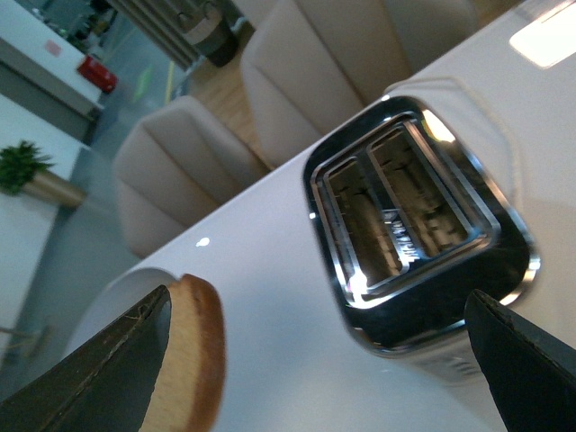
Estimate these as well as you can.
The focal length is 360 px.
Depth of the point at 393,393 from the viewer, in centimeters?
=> 41.4 cm
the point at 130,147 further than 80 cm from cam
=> yes
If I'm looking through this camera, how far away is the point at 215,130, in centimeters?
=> 85.2 cm
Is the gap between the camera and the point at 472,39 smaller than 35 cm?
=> no
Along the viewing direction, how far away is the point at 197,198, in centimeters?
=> 103.2 cm
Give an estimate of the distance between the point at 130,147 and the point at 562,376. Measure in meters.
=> 1.021 m
